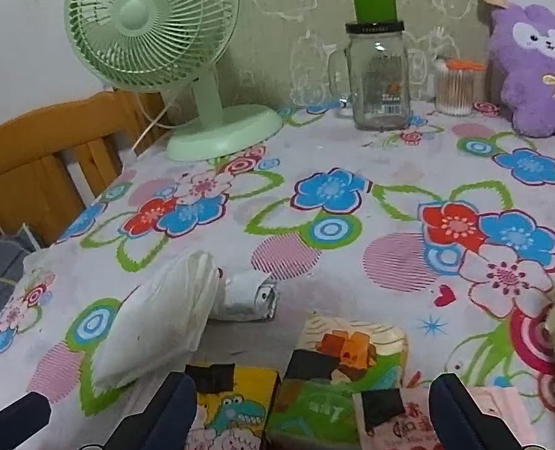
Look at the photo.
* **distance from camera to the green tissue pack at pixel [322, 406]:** 15 cm
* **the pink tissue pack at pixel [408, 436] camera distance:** 13 cm
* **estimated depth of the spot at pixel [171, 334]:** 19 cm
